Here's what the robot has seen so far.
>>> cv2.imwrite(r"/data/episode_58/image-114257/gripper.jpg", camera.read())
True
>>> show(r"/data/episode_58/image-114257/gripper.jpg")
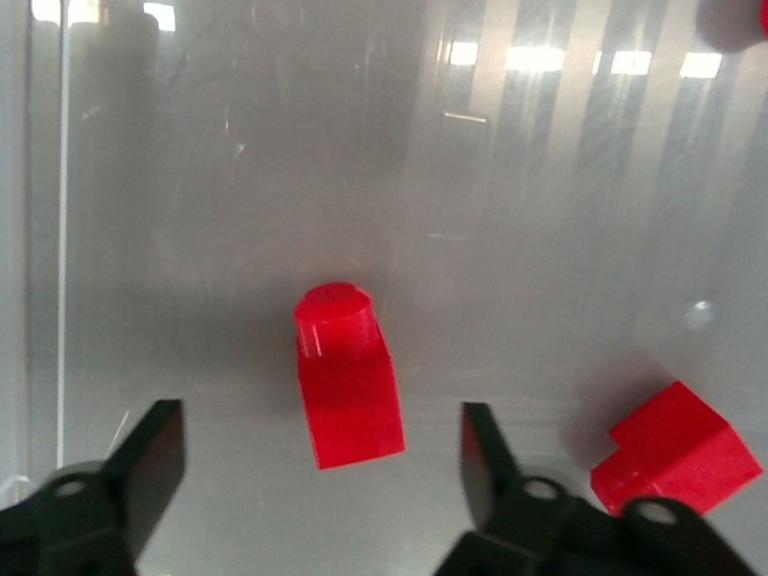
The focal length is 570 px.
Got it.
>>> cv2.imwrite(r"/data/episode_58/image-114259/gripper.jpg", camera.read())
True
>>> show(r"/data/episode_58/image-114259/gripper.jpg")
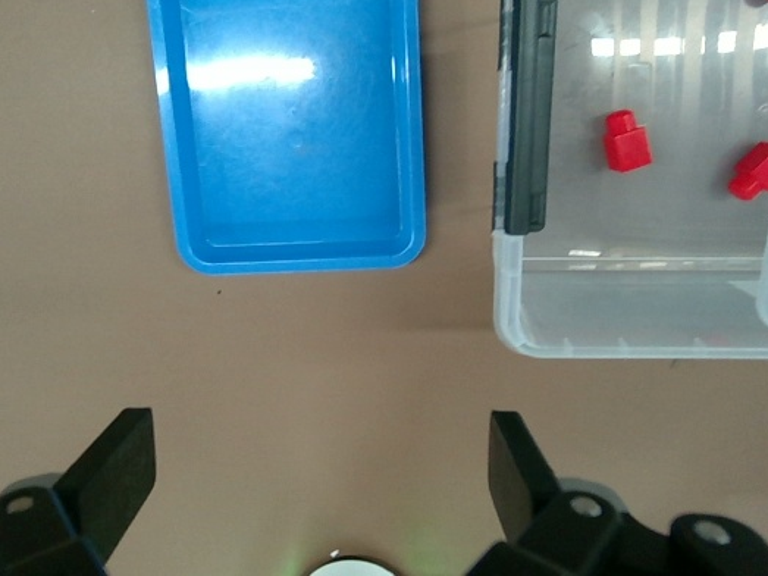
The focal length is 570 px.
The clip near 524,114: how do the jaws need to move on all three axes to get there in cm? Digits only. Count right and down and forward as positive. (13.3, -12.5, 26.6)
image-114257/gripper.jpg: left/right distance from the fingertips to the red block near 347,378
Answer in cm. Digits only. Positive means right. 0.7
